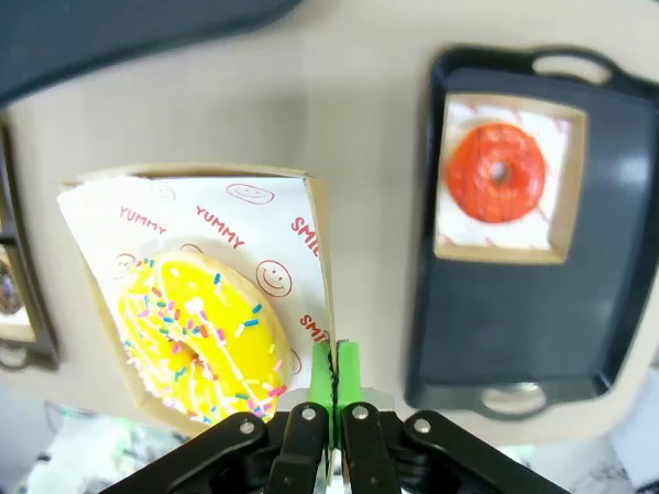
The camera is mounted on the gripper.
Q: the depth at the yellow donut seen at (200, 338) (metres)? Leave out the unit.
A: 0.140
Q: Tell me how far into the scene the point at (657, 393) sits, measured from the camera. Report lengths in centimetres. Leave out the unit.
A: 131.1
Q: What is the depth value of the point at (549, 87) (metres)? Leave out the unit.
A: 0.313
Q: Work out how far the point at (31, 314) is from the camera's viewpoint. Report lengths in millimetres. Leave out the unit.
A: 437
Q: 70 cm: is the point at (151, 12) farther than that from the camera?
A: No.
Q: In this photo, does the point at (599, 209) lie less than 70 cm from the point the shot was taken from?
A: Yes.
